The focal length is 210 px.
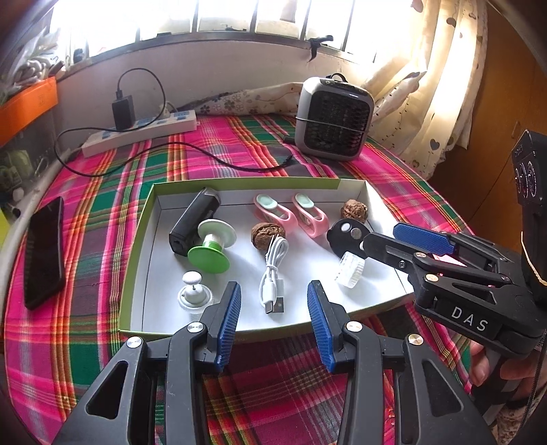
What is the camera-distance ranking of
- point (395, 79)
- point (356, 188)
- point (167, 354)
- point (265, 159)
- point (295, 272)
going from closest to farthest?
point (167, 354)
point (295, 272)
point (356, 188)
point (265, 159)
point (395, 79)

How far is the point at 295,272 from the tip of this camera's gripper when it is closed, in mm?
52

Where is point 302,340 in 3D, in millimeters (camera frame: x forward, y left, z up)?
(141, -21, -79)

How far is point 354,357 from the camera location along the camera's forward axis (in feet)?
0.205

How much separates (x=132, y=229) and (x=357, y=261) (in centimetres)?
21.8

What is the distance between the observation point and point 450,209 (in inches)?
12.16

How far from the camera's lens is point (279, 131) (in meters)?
0.393

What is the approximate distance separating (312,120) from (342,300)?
0.829ft

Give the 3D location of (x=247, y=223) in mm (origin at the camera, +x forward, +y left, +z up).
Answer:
(209, 26, 10)

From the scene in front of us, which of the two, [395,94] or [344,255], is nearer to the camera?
[344,255]

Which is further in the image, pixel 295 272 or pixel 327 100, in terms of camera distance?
pixel 327 100

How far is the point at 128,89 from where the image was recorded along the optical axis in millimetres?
316

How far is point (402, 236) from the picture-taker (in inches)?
6.38

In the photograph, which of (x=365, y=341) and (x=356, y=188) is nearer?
(x=365, y=341)

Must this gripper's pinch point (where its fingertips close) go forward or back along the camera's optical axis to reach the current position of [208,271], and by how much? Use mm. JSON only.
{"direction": "forward", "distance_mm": 33}

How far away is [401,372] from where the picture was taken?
0.057 m

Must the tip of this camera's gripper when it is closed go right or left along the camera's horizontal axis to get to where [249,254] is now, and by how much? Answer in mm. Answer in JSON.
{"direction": "left", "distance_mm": 20}

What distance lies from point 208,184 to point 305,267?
12.2 cm

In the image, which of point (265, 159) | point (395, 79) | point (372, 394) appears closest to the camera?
point (372, 394)

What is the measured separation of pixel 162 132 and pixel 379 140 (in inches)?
27.89

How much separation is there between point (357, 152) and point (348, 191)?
4.59 inches

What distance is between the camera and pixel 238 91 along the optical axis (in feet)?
1.365

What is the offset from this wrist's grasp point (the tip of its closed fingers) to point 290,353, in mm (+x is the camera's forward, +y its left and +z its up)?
(3, -13, -51)

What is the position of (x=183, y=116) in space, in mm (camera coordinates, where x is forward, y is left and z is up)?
(341, 175, 228)

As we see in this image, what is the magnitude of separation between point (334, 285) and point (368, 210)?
0.365ft

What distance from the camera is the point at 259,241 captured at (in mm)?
172

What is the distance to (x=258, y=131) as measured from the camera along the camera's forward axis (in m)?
0.381
